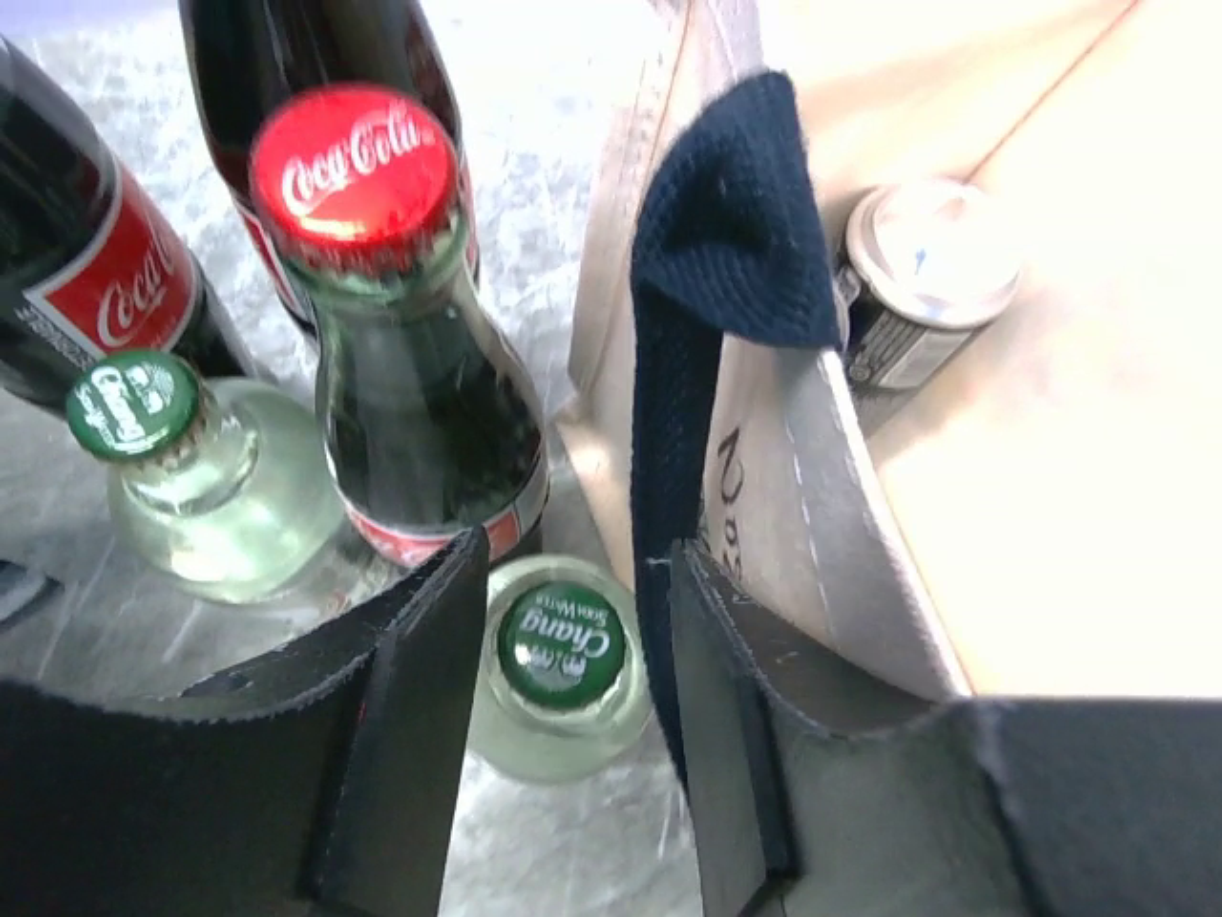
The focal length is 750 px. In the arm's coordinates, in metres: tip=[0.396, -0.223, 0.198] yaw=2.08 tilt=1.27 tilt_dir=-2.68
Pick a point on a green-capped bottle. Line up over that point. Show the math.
Green-capped bottle: at (222, 491)
Spot straight below the gripper: (572, 568)
Error right in the picture ≈ -0.088 m
Error up in the picture ≈ 0.024 m
Picture right, in the arm's axes = (cos(yaw), sin(yaw)) = (cos(2.08), sin(2.08)) = (-0.487, 0.873)
Picture up, in the arm's axes = (-sin(yaw), cos(yaw)) = (-0.873, -0.487)
Move = error right · picture right + error up · picture up = -0.088 · (-0.487, 0.873) + 0.024 · (-0.873, -0.487) = (0.022, -0.089) m
Goal = tip + move = (0.396, -0.223) + (0.022, -0.089) = (0.418, -0.312) m
Distance to move = √(0.022² + (-0.089)²) = 0.092 m
Lined up before moving (within 0.02 m)? 0.092 ≥ 0.02, so no
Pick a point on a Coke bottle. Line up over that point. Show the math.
Coke bottle: at (256, 52)
Spot straight below the gripper: (572, 568)
Error right in the picture ≈ -0.069 m
Error up in the picture ≈ 0.089 m
Picture right, in the arm's axes = (cos(yaw), sin(yaw)) = (cos(2.08), sin(2.08)) = (-0.487, 0.873)
Picture up, in the arm's axes = (-sin(yaw), cos(yaw)) = (-0.873, -0.487)
Move = error right · picture right + error up · picture up = -0.069 · (-0.487, 0.873) + 0.089 · (-0.873, -0.487) = (-0.044, -0.104) m
Goal = tip + move = (0.396, -0.223) + (-0.044, -0.104) = (0.352, -0.327) m
Distance to move = √((-0.044)² + (-0.104)²) = 0.113 m
Lined up before moving (within 0.02 m)? 0.113 ≥ 0.02, so no
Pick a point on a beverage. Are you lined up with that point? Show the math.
Beverage: at (100, 277)
Spot straight below the gripper: (572, 568)
Error right in the picture ≈ -0.116 m
Error up in the picture ≈ 0.067 m
Picture right, in the arm's axes = (cos(yaw), sin(yaw)) = (cos(2.08), sin(2.08)) = (-0.487, 0.873)
Picture up, in the arm's axes = (-sin(yaw), cos(yaw)) = (-0.873, -0.487)
Move = error right · picture right + error up · picture up = -0.116 · (-0.487, 0.873) + 0.067 · (-0.873, -0.487) = (-0.002, -0.134) m
Goal = tip + move = (0.396, -0.223) + (-0.002, -0.134) = (0.394, -0.357) m
Distance to move = √((-0.002)² + (-0.134)²) = 0.134 m
Lined up (within 0.02 m)? 0.134 ≥ 0.02, so no
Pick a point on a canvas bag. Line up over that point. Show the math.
Canvas bag: at (986, 94)
Spot straight below the gripper: (572, 568)
Error right in the picture ≈ 0.107 m
Error up in the picture ≈ 0.130 m
Picture right, in the arm's axes = (cos(yaw), sin(yaw)) = (cos(2.08), sin(2.08)) = (-0.487, 0.873)
Picture up, in the arm's axes = (-sin(yaw), cos(yaw)) = (-0.873, -0.487)
Move = error right · picture right + error up · picture up = 0.107 · (-0.487, 0.873) + 0.130 · (-0.873, -0.487) = (-0.166, 0.030) m
Goal = tip + move = (0.396, -0.223) + (-0.166, 0.030) = (0.230, -0.193) m
Distance to move = √((-0.166)² + 0.030²) = 0.169 m
Lined up before moving (within 0.02 m)? 0.169 ≥ 0.02, so no
